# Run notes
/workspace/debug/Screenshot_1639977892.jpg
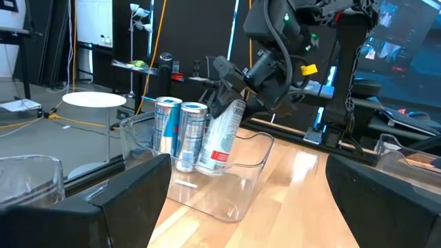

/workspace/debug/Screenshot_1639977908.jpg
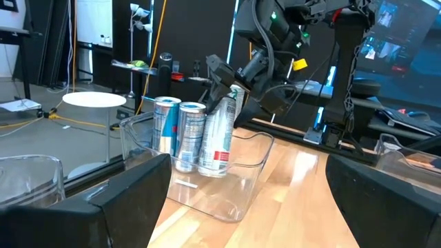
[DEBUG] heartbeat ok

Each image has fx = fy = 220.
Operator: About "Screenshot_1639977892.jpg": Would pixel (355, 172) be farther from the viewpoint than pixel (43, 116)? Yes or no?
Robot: No
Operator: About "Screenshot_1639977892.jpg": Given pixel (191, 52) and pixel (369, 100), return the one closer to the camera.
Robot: pixel (369, 100)
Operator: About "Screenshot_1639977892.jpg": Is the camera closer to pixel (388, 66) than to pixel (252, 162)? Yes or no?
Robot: No
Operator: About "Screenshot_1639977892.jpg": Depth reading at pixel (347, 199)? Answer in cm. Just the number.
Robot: 8.9
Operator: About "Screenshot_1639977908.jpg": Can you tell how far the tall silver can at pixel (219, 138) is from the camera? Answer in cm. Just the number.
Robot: 38.4
